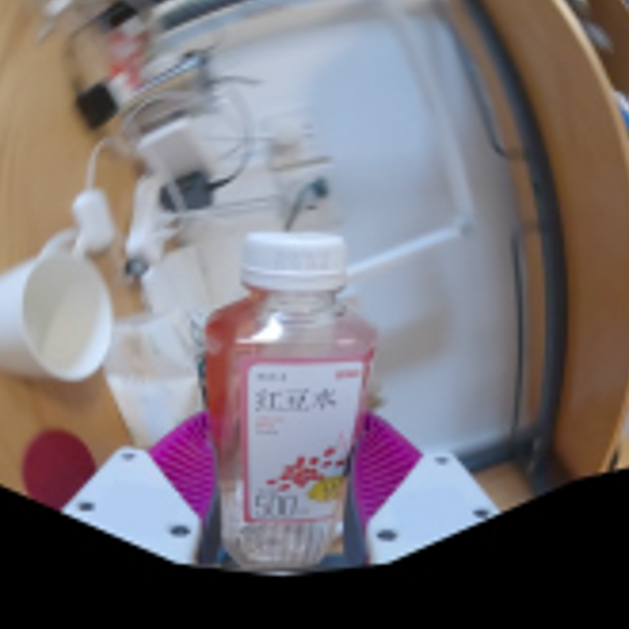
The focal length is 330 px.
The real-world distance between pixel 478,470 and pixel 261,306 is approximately 0.546 m.
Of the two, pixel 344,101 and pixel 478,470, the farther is pixel 478,470.
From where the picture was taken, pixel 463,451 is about 0.497 m away.
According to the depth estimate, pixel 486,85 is 0.326 m from the camera.
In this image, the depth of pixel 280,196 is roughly 0.434 m.
